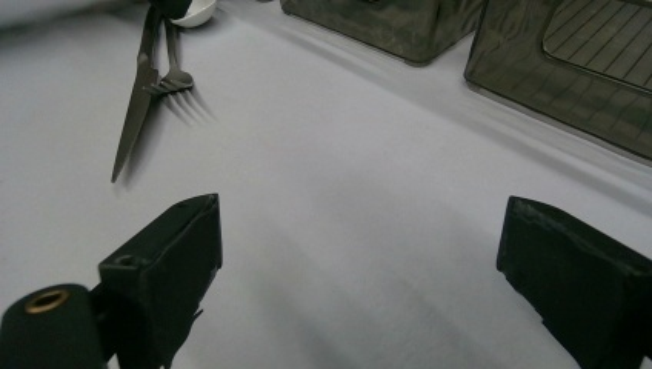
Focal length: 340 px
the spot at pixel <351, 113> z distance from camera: 19.5 cm.
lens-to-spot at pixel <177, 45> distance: 26.7 cm.
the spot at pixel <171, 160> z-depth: 18.3 cm.
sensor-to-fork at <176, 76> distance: 23.2 cm.
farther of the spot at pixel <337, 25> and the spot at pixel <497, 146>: The spot at pixel <337, 25>.
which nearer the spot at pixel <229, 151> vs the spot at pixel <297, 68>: The spot at pixel <229, 151>.
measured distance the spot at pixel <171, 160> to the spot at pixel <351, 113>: 10.4 cm.
